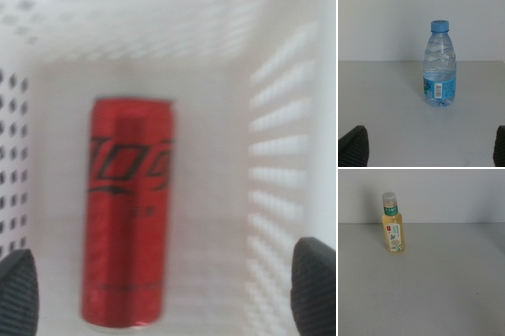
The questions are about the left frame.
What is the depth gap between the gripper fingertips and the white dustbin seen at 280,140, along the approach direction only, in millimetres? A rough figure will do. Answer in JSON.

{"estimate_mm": 116}

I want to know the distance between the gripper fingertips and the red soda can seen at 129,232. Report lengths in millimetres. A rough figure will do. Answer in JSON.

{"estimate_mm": 109}

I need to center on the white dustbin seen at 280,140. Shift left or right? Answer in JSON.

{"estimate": "right"}

